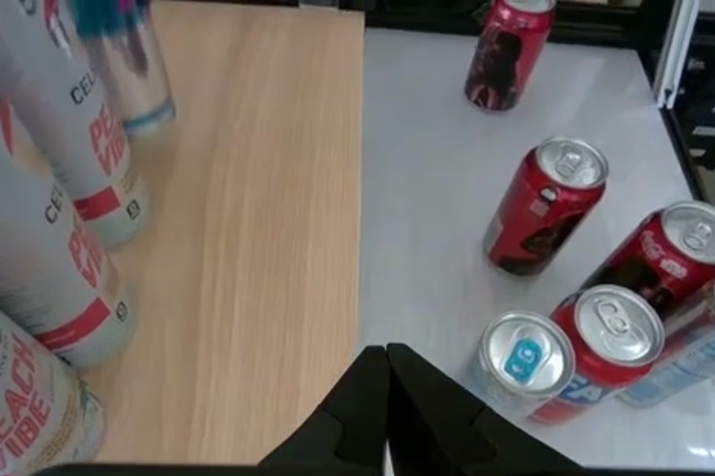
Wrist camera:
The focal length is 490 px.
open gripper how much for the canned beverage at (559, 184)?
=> 6.1 centimetres
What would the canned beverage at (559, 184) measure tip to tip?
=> 12.5 centimetres
